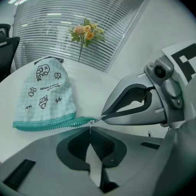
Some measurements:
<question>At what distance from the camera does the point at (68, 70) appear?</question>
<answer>Roughly 27.0 centimetres.</answer>
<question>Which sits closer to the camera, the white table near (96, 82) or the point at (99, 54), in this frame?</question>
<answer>The white table near (96, 82) is closer to the camera.</answer>
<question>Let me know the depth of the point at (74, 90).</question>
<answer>Approximately 19.6 centimetres.</answer>
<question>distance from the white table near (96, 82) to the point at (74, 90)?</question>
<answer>Just about 14.6 centimetres.</answer>
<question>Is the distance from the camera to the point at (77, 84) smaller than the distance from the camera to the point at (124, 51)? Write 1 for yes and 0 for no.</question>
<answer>1</answer>
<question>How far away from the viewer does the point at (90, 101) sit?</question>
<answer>It's 19.8 centimetres away.</answer>
